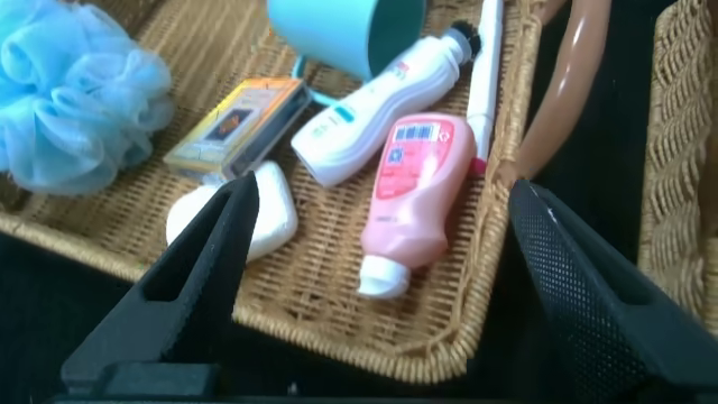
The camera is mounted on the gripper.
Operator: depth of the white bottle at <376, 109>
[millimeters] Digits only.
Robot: 229
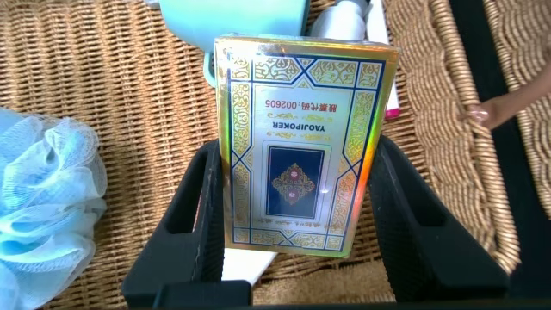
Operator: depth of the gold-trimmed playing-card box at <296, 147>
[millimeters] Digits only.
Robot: 110
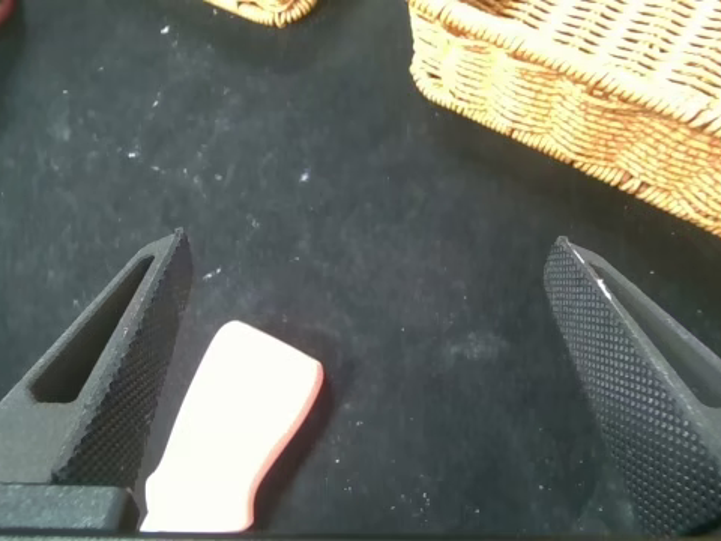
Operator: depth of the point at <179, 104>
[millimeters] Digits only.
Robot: 298
